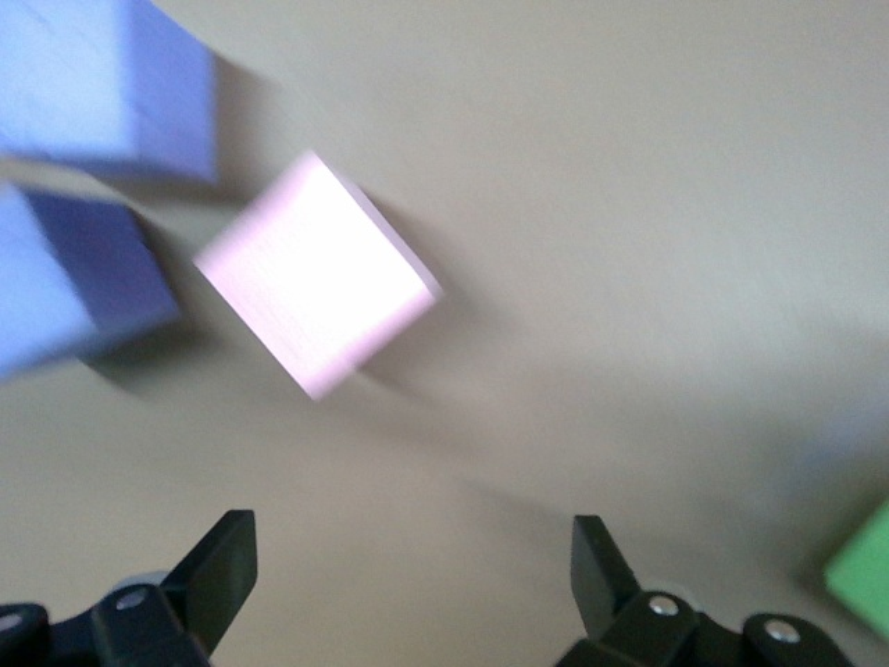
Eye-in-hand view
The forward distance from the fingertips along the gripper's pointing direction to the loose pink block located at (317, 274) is 0.03 metres.
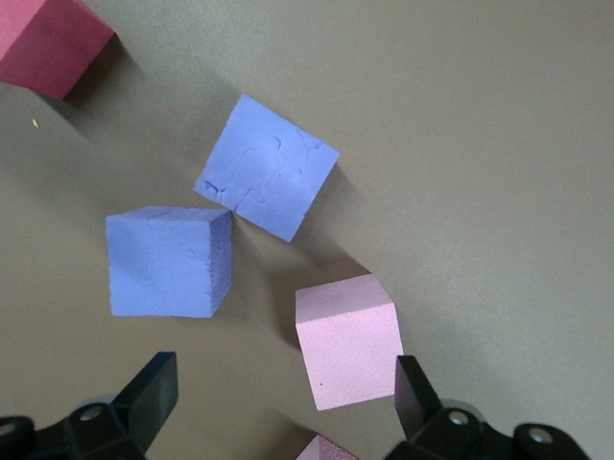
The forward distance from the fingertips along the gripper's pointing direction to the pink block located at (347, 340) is 0.06 metres.
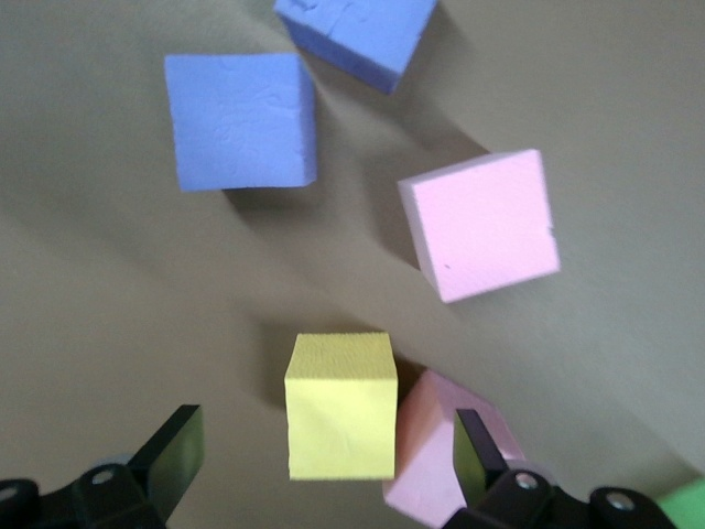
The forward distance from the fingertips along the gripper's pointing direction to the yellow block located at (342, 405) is 0.06 metres.
